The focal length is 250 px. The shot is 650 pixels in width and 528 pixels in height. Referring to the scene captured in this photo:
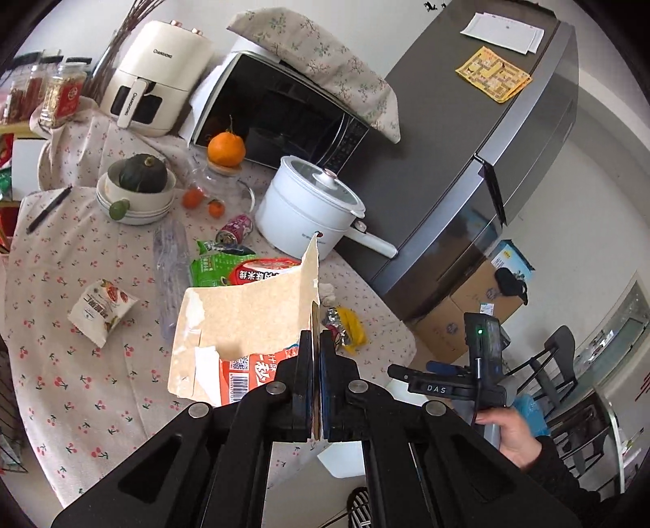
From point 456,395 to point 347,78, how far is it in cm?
68.6

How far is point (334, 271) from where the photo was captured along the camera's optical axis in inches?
26.06

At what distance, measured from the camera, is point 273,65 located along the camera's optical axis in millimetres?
401

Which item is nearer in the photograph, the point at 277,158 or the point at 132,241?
the point at 132,241

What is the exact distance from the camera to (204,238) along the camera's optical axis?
1.524 feet

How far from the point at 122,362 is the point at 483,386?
40.5 centimetres

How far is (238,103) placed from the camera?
447 millimetres

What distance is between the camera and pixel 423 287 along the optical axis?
103.0 centimetres

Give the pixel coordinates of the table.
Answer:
[81,386]

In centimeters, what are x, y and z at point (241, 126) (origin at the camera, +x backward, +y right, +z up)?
(-50.1, -18.4, 35.3)

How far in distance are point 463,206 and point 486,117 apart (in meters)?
0.323

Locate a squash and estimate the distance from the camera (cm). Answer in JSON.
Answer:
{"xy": [142, 173], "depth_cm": 33.2}

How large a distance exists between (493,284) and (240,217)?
4.085 ft

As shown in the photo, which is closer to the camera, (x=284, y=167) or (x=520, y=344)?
(x=284, y=167)

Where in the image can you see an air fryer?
[157,81]

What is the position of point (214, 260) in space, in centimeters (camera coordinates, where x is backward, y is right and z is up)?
(-38.6, -17.1, 2.2)

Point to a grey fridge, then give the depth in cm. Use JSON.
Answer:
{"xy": [479, 134], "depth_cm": 56.1}

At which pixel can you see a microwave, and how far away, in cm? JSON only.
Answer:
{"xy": [280, 118], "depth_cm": 53.5}

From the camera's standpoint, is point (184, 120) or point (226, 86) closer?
point (226, 86)

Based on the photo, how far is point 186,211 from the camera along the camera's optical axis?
1.588ft

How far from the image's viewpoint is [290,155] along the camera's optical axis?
0.647 meters

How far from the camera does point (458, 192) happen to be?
63.5cm

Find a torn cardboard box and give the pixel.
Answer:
(244, 325)
